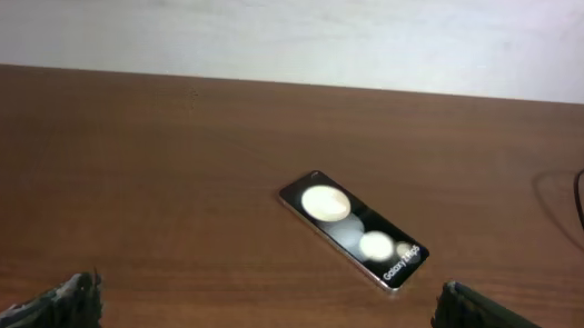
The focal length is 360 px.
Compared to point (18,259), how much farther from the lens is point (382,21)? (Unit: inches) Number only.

10.1

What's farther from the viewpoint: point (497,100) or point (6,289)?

point (497,100)

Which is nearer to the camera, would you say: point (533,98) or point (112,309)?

point (112,309)

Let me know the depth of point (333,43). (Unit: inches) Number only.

23.8

